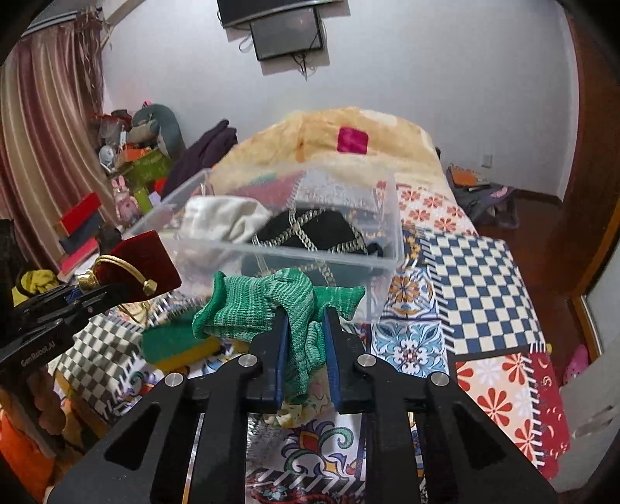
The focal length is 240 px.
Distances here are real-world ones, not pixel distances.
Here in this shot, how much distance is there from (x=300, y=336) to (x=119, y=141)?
80.76 inches

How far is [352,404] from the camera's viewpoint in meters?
0.063

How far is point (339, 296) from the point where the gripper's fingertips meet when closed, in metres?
0.024

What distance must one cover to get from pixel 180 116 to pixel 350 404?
6.502ft

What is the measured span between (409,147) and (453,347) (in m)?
0.608

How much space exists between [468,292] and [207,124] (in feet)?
5.944

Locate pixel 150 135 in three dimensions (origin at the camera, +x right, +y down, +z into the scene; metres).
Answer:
(-1.120, -0.893, 1.338)

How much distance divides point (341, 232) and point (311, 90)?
1.388m

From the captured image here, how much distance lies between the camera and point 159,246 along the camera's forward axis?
0.153 metres

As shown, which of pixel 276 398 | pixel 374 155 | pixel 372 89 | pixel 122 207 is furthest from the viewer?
pixel 372 89

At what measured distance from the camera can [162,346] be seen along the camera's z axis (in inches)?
6.05

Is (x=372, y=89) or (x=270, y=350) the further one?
(x=372, y=89)

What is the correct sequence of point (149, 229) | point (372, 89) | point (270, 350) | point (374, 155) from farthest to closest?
point (372, 89)
point (374, 155)
point (149, 229)
point (270, 350)

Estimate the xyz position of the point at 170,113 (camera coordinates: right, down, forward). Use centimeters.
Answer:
(-97.5, -105.7, 133.6)

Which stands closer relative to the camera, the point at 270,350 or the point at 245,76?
the point at 270,350

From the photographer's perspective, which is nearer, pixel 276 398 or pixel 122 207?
pixel 276 398

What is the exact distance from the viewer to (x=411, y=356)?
161mm

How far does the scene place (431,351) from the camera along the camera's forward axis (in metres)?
0.160

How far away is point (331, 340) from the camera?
93 mm

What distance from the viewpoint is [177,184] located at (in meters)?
0.777

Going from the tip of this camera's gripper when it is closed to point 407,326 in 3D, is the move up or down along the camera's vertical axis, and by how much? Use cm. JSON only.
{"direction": "down", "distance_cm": 2.2}

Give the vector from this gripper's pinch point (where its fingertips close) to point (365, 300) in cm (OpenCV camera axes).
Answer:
(4.4, -0.6, 3.7)

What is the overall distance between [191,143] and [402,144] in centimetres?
160.4

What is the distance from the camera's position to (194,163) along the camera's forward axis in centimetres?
76.9

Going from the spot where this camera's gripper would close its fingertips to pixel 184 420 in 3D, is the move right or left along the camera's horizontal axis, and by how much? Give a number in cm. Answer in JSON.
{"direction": "left", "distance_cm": 3.8}

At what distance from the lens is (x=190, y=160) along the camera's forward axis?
77.8 centimetres

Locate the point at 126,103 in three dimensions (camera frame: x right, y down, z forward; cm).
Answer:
(-153.5, -133.5, 131.7)
